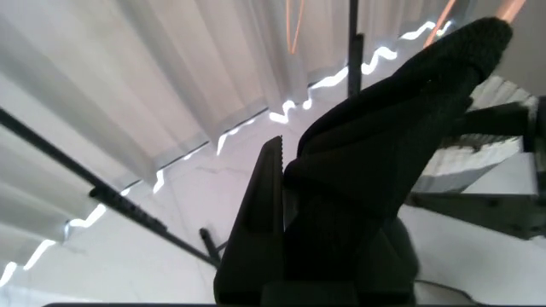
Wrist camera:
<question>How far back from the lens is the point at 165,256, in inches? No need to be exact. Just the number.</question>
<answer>49</answer>
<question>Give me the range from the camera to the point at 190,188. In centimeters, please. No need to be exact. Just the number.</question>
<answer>143</answer>
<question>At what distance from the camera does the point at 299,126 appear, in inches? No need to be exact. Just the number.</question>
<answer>59</answer>
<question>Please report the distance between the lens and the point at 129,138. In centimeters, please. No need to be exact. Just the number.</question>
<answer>131</answer>
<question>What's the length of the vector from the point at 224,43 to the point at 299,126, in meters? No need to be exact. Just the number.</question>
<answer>0.57</answer>
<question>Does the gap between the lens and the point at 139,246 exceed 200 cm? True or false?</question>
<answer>False.</answer>
